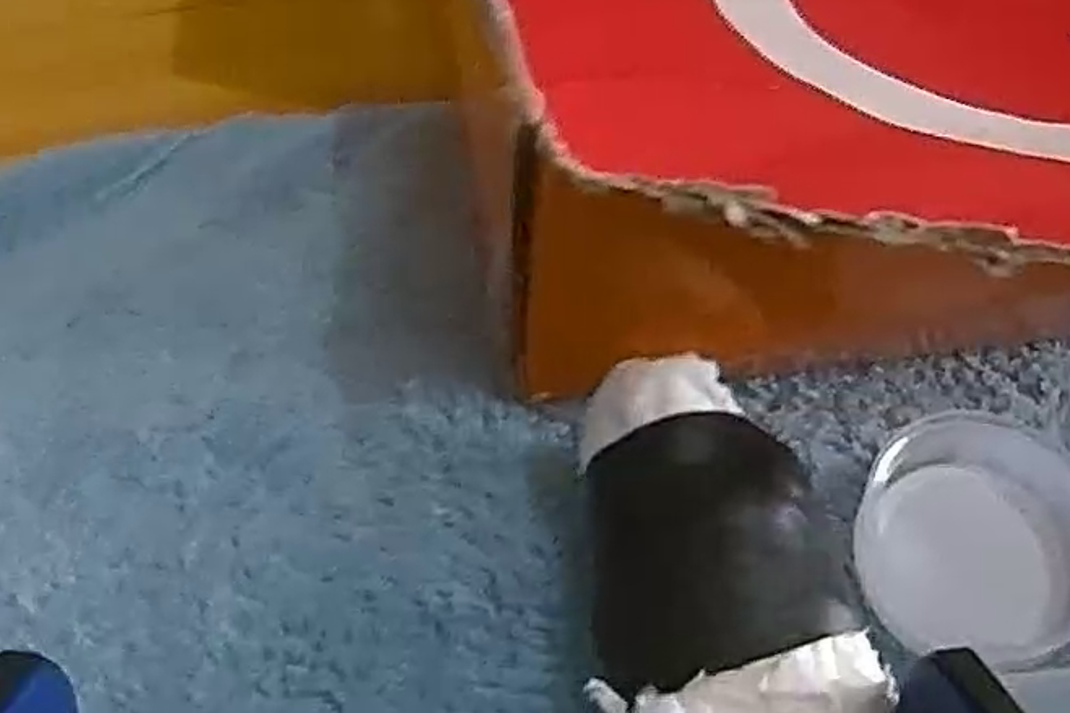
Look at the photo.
Input: If you had to point to where the black roll isn't, would you point right or left of centre?
Options: right | left
Output: left
Input: Does a leftward nudge carry the black roll away from the centre or toward the centre of the image?
Options: toward the centre | away from the centre
Output: toward the centre
